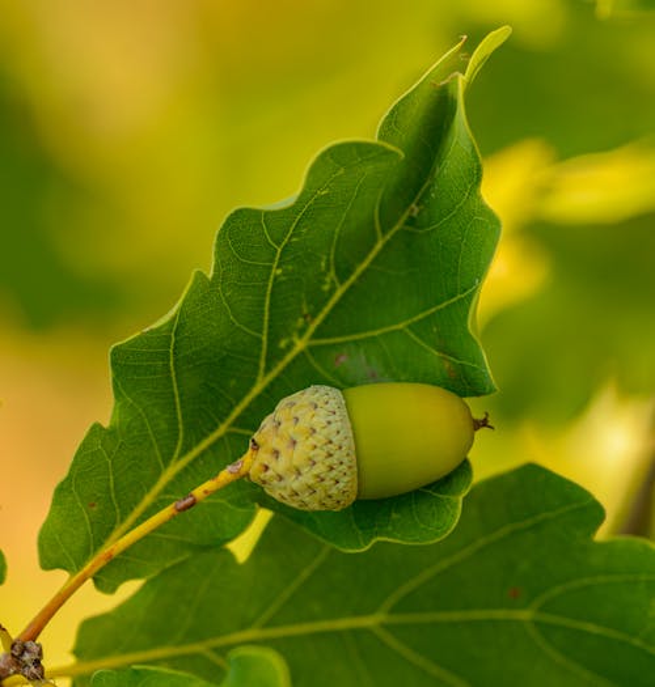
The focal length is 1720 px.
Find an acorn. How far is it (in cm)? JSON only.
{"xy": [359, 442], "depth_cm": 19.8}
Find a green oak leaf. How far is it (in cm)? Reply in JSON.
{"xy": [295, 335], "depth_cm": 21.3}
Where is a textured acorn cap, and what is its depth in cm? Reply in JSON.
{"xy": [308, 452], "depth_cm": 19.6}
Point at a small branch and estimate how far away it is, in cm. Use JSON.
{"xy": [135, 537], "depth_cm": 20.5}
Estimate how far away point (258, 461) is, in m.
0.199
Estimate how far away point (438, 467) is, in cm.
19.9
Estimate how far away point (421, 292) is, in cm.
20.7
